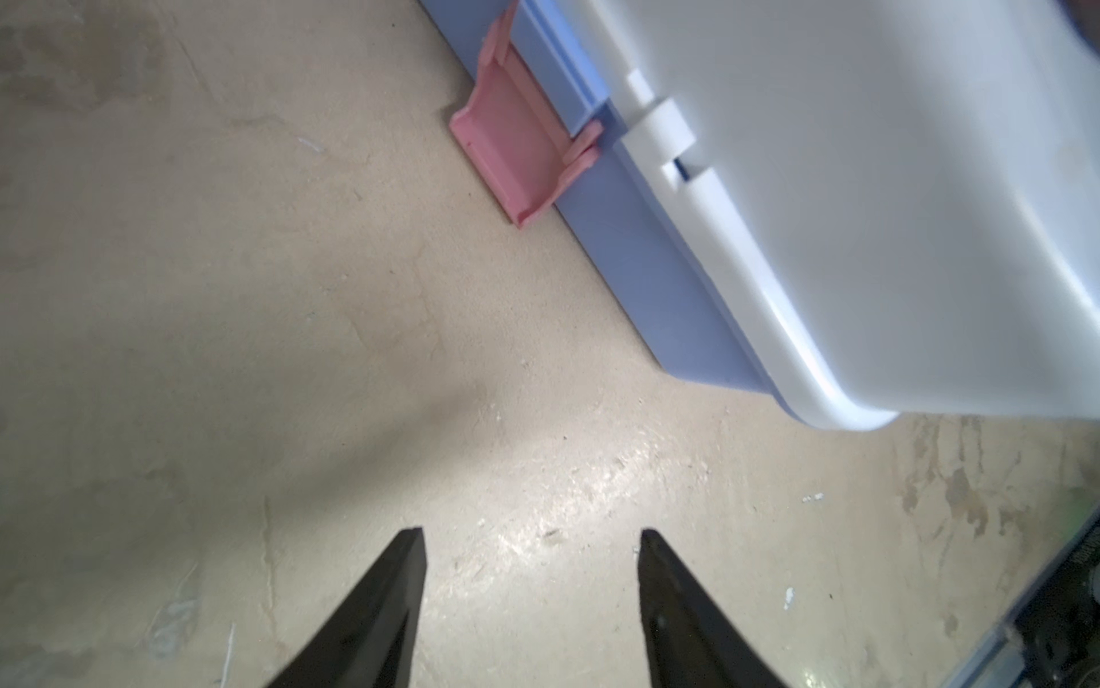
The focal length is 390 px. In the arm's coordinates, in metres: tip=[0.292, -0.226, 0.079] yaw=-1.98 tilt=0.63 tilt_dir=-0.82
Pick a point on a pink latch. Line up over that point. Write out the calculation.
Pink latch: pixel (517, 155)
Going straight down, the gripper lands at: (480, 484)
Offset right in the picture ≈ 0.008 m
Offset up in the picture ≈ 0.117 m
Picture right, in the arm's axes = (cos(yaw), sin(yaw)) = (cos(-1.98), sin(-1.98)) = (-0.398, -0.917)
Picture up, in the arm's axes = (-sin(yaw), cos(yaw)) = (0.917, -0.398)
Move = offset right × picture right + offset up × picture up = 0.008 × (-0.398, -0.917) + 0.117 × (0.917, -0.398) = (0.104, -0.054) m
Target = tip + move = (0.292, -0.226) + (0.104, -0.054) = (0.396, -0.280) m
Distance to move = √(0.104² + (-0.054)²) = 0.117 m
Lined up to begin with (within 0.02 m)? 0.117 ≥ 0.02, so no
